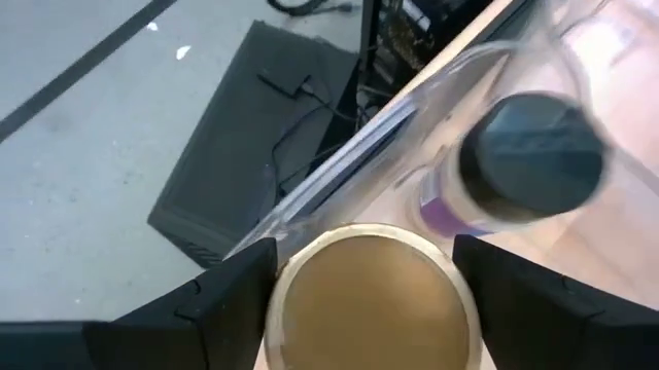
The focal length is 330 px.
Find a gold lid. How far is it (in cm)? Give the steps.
Position in the image: (372, 307)
Endpoints: (272, 296), (472, 296)
Apparent size = 472 − 272 = 200 px
Physical size ≈ 5.3 cm
Distance from the camera = focal length × physical size ÷ apparent size = 330 × 5.3 ÷ 200 = 8.7 cm
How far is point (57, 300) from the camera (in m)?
1.04
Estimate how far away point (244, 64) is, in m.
0.68
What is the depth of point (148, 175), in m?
1.13
